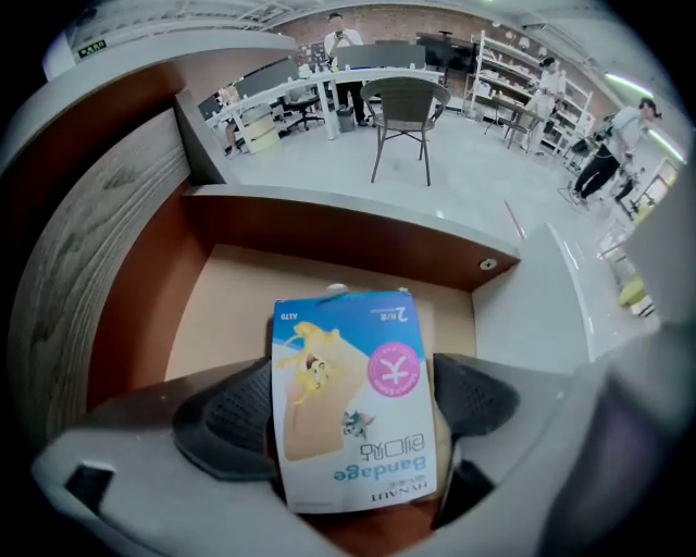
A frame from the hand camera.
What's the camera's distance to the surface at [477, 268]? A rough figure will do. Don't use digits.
ten centimetres
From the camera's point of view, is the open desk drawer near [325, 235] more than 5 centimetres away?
yes
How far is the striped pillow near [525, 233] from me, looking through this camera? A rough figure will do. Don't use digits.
no striped pillow in view
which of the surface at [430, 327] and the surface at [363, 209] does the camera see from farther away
the surface at [430, 327]
